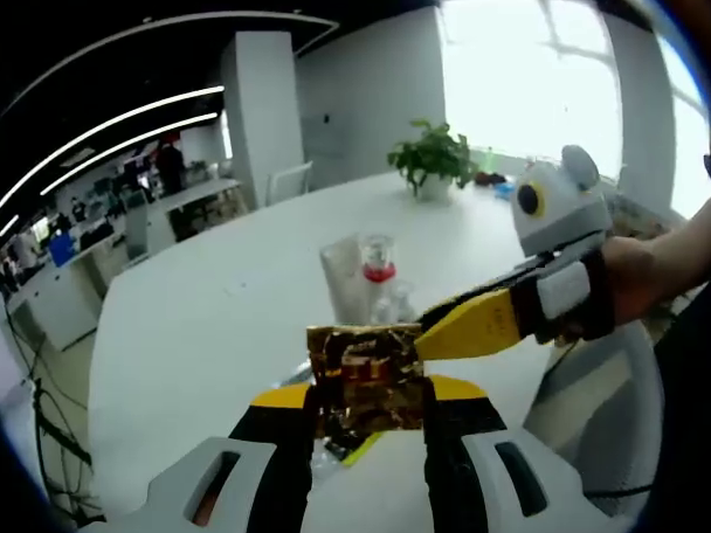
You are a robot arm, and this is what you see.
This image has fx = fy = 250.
How far into the scene is pixel (x=322, y=223), counting from the camera? Answer: 84.8 cm
need distance the gold foil packet at (x=368, y=379) to the white tabletop at (x=208, y=326) Answer: 44.5 cm
How far is pixel (x=262, y=103) located from pixel (x=525, y=229)? Answer: 304.5 cm
depth from camera for the white tabletop at (x=208, y=326) Answer: 43.4 cm
Need the camera-distance difference: pixel (x=262, y=103) minus the gold foil packet at (x=368, y=379). Answer: 214.7 cm
What is the true 3D distance from pixel (x=322, y=223) to pixel (x=393, y=205)? Answer: 31.1 cm
the camera and pixel (x=393, y=205) less than 44 cm apart? Reply YES or NO. Answer: NO
